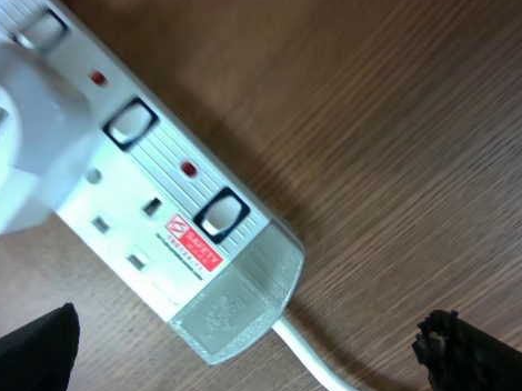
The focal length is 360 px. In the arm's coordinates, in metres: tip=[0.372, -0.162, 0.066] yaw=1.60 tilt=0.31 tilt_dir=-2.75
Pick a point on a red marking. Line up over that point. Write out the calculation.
Red marking: pixel (180, 229)
Spot straight below the gripper: (268, 258)
Error right in the image ≈ -0.037 m
Error up in the image ≈ 0.012 m
Image right, in the arm's axes = (cos(yaw), sin(yaw)) = (cos(1.60), sin(1.60)) = (-0.029, 1.000)
Image up, in the arm's axes = (-sin(yaw), cos(yaw)) = (-1.000, -0.029)
Move = error right * image right + error up * image up = -0.037 * (-0.029, 1.000) + 0.012 * (-1.000, -0.029) = (-0.011, -0.037) m
Target = tip + move = (0.372, -0.162) + (-0.011, -0.037) = (0.361, -0.199) m
Distance to move = sqrt((-0.011)^2 + (-0.037)^2) = 0.039 m
Lined up already (within 0.02 m)? 0.039 >= 0.02, so no
